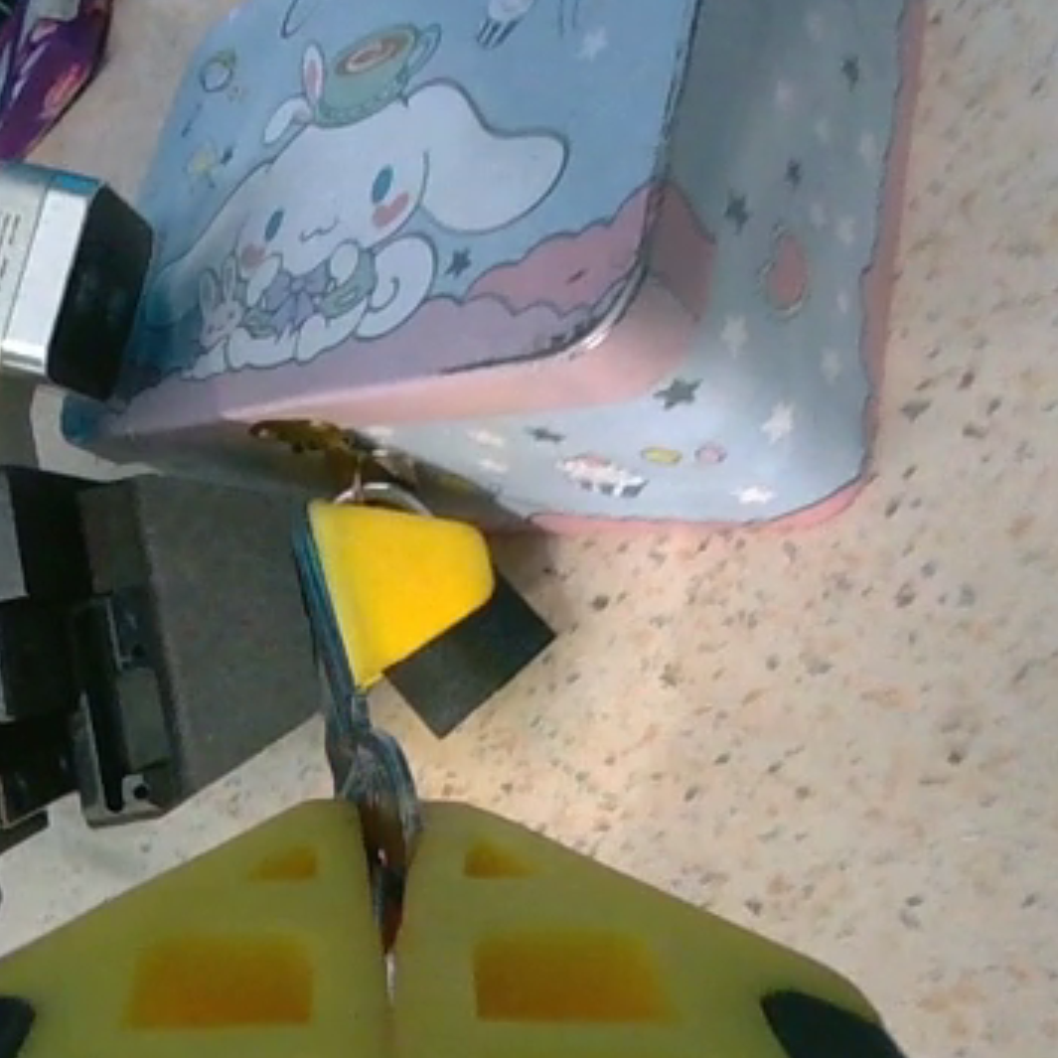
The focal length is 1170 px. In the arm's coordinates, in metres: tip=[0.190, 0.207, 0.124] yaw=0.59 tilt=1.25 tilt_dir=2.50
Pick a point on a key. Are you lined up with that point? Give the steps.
Key: pixel (374, 779)
Going straight down, the gripper lands at: (994, 1045)
Offset right in the picture ≈ 0.006 m (as if seen from straight overhead; perspective puts the point's pixel left of the landing spot)
Offset up in the picture ≈ 0.003 m
Picture right, in the arm's axes = (cos(yaw), sin(yaw)) = (cos(0.59), sin(0.59)) = (0.831, 0.556)
Picture up, in the arm's axes = (-sin(yaw), cos(yaw)) = (-0.556, 0.831)
Move = offset right × picture right + offset up × picture up = 0.006 × (0.831, 0.556) + 0.003 × (-0.556, 0.831) = (0.003, 0.006) m
Goal = tip + move = (0.190, 0.207) + (0.003, 0.006) = (0.193, 0.213) m
Length of the move = √(0.003² + 0.006²) = 0.007 m
Lined up (within 0.02 m)? 0.007 < 0.02, so yes
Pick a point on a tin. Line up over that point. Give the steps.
Tin: pixel (612, 156)
Going straight down, the gripper lands at: (994, 1045)
Offset right in the picture ≈ 0.010 m (as if seen from straight overhead; perspective puts the point's pixel left of the landing spot)
Offset up in the picture ≈ 0.109 m
Picture right, in the arm's axes = (cos(yaw), sin(yaw)) = (cos(0.59), sin(0.59)) = (0.831, 0.556)
Picture up, in the arm's axes = (-sin(yaw), cos(yaw)) = (-0.556, 0.831)
Move = offset right × picture right + offset up × picture up = 0.010 × (0.831, 0.556) + 0.109 × (-0.556, 0.831) = (-0.052, 0.096) m
Goal = tip + move = (0.190, 0.207) + (-0.052, 0.096) = (0.138, 0.303) m
Length of the move = √((-0.052)² + 0.096²) = 0.109 m
Lined up already (within 0.02 m)? 0.109 ≥ 0.02, so no
